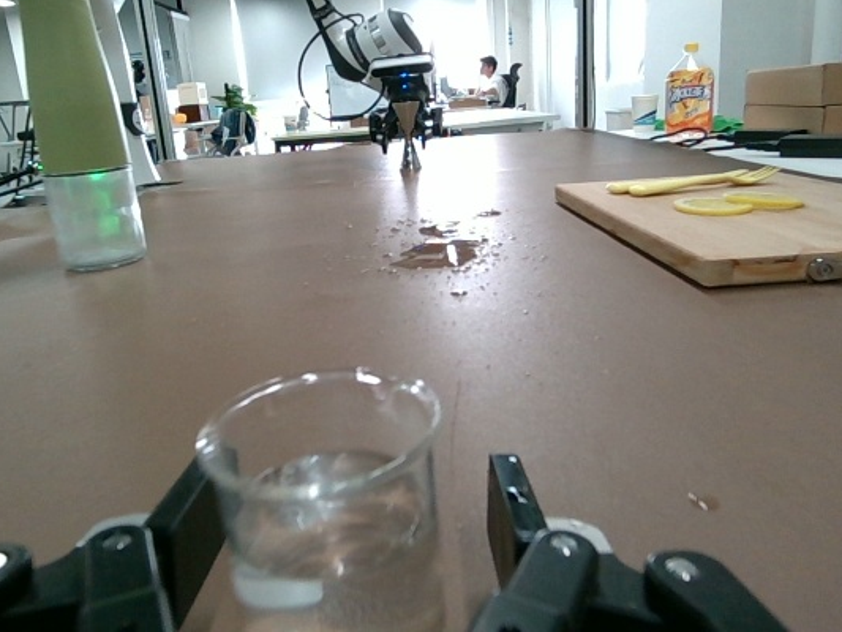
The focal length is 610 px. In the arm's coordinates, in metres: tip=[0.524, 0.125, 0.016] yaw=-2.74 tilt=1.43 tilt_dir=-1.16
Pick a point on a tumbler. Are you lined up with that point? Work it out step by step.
Tumbler: pixel (321, 504)
Going straight down, the gripper lands at: (366, 511)
Error right in the image ≈ -0.011 m
Error up in the image ≈ -0.002 m
Image right, in the arm's axes = (cos(yaw), sin(yaw)) = (cos(-2.74), sin(-2.74)) = (-0.920, -0.391)
Image up, in the arm's axes = (-sin(yaw), cos(yaw)) = (0.391, -0.920)
Move = error right × image right + error up × image up = -0.011 × (-0.920, -0.391) + (-0.002) × (0.391, -0.920) = (0.009, 0.006) m
Target = tip + move = (0.524, 0.125) + (0.009, 0.006) = (0.533, 0.131) m
Length of the move = √(0.009² + 0.006²) = 0.011 m
Lined up (within 0.02 m)? 0.011 < 0.02, so yes
